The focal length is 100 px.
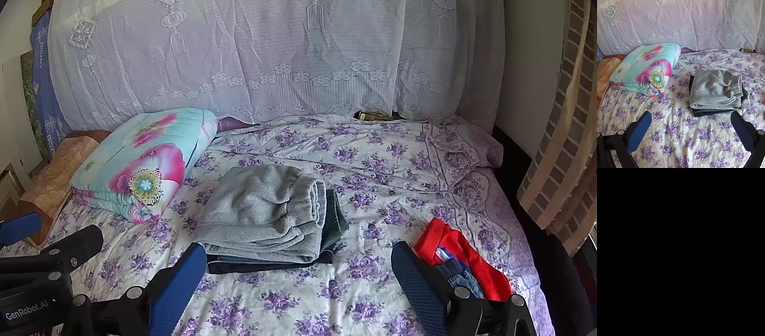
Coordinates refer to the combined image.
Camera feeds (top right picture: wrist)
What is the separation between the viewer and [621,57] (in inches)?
29.93

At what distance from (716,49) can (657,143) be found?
693 mm

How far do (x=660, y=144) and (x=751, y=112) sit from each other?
0.468 metres

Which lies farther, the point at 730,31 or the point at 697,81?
the point at 730,31

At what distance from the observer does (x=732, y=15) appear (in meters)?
0.442

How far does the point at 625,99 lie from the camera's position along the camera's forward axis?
508 millimetres

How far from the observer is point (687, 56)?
2.418ft

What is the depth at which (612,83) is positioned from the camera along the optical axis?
0.575 m

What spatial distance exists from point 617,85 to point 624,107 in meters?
0.185

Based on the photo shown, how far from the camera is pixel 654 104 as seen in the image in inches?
18.56

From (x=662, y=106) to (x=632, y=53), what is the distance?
52.5 centimetres

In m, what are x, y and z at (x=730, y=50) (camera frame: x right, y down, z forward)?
(0.357, -0.253, 0.603)

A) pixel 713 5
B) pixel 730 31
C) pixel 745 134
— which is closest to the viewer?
pixel 745 134

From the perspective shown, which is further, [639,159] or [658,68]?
[658,68]

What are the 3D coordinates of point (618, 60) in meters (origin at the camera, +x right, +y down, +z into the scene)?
(-0.580, -0.216, 0.723)

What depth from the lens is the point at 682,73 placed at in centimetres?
64.3

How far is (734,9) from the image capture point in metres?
0.406
